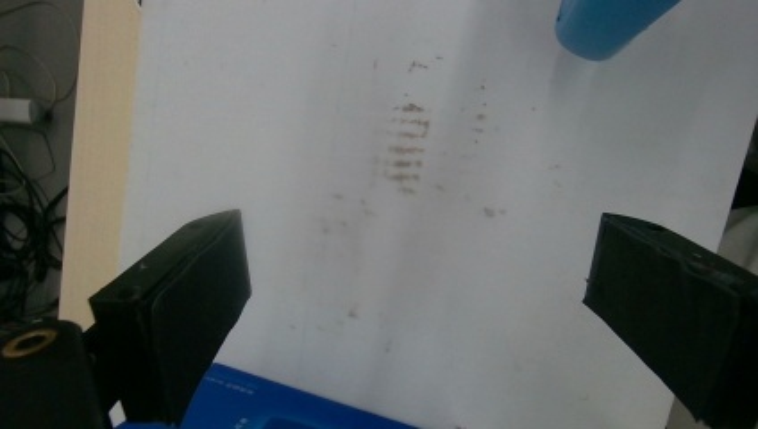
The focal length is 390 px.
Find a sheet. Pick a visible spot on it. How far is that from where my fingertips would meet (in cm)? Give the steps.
Where the fingertips would meet: at (414, 237), depth ≈ 11.2 cm
Sheet: at (447, 222), depth ≈ 31.5 cm
Forward = object depth - fingertip depth = 31.5 - 11.2 = 20.3 cm
Right of the fingertips ≈ 4.6 cm
Down from the fingertips ≈ 0.0 cm
Straight-line distance = √(forward² + right² + down²) = √(20.3² + 4.6² + 0.0²) = 20.8 cm
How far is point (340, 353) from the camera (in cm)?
34.1
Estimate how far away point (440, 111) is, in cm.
31.0
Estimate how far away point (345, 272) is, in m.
0.335
